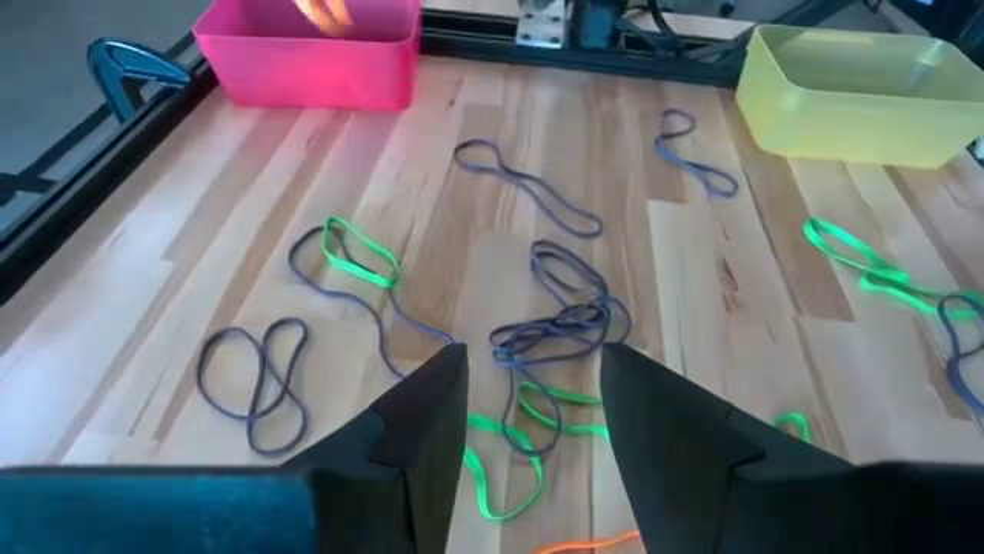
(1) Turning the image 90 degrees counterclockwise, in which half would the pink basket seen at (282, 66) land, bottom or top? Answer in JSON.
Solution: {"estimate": "bottom"}
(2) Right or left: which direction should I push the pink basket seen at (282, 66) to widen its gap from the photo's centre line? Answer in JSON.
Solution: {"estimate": "left"}
